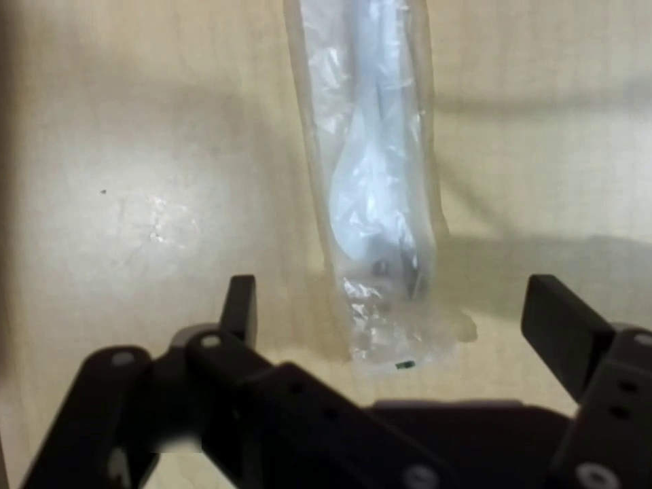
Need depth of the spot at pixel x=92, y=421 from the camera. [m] 0.087 metres.
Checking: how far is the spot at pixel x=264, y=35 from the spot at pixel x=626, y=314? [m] 0.198 metres.
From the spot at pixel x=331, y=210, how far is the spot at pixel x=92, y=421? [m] 0.147 metres.
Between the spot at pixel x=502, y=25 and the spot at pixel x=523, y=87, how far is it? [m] 0.027 metres.
